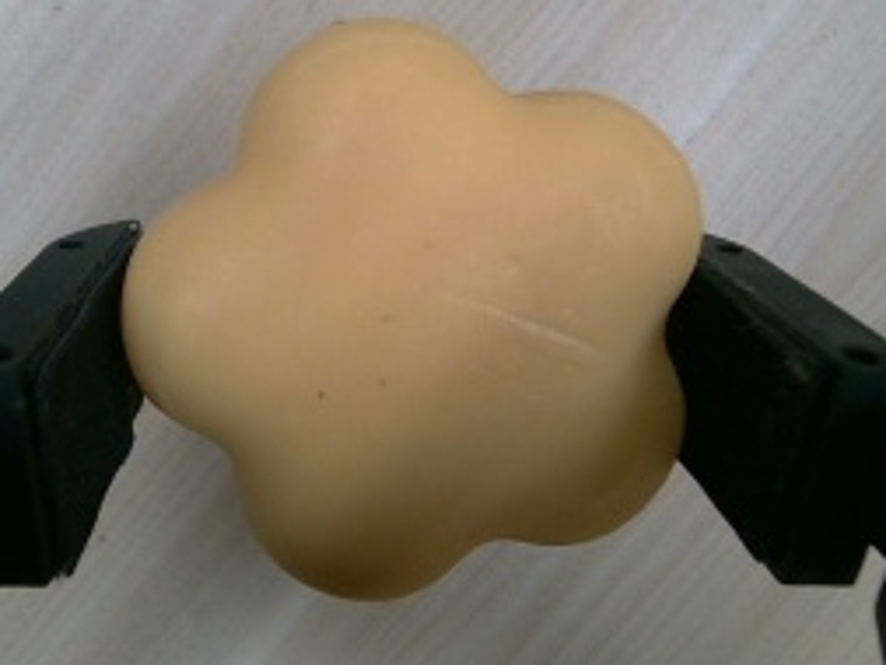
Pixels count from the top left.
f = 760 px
The soap less wide than 9 centimetres? Answer: yes
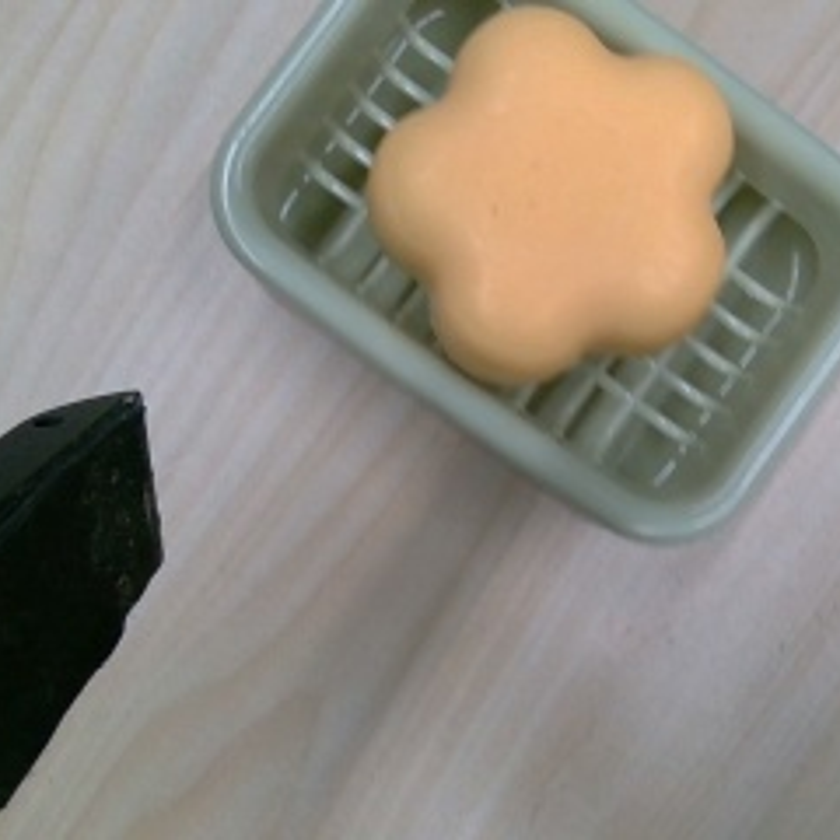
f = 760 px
The flower-shaped orange soap less wide than 2 centimetres? Answer: no
